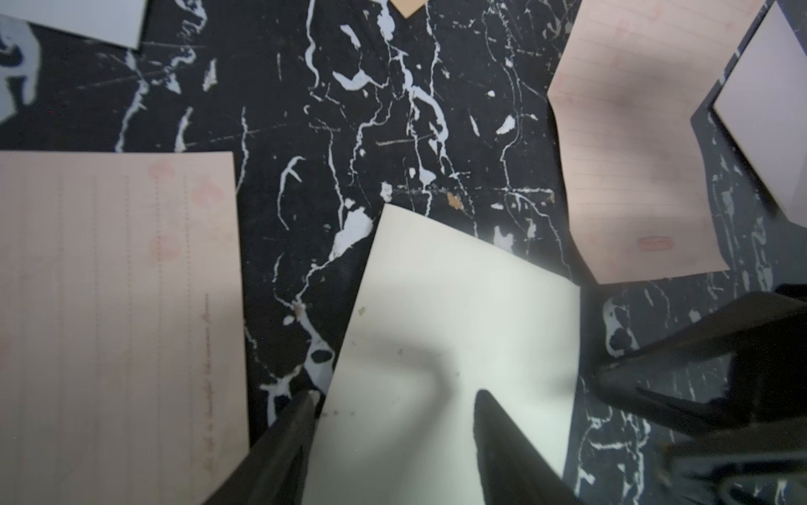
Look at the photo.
Distance between end-effector fingertips and the lined tan sheet at x=124, y=381 in centimetres? Digits only.
=> 8.2
